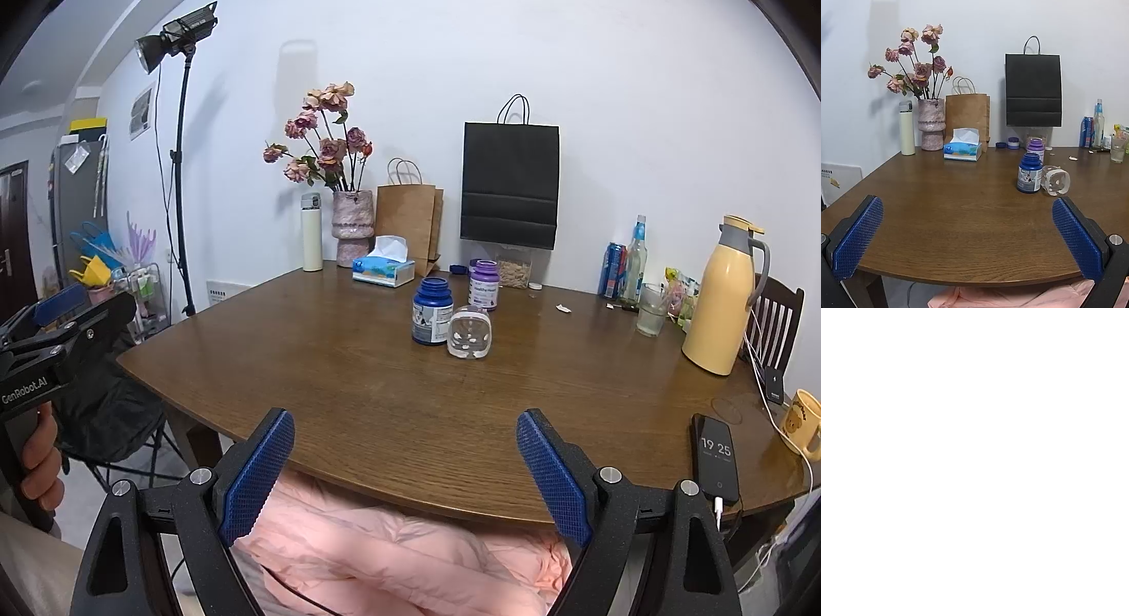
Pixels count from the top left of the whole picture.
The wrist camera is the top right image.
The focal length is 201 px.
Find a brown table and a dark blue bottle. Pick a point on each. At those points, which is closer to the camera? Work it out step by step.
Brown table: pixel (968, 218), depth ~ 39.5 cm
Dark blue bottle: pixel (1028, 172), depth ~ 48.6 cm
Depths: 39.5 < 48.6
Closer: brown table
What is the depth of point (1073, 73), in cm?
88.9
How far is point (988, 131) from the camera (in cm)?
91.7
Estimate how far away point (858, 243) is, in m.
0.074
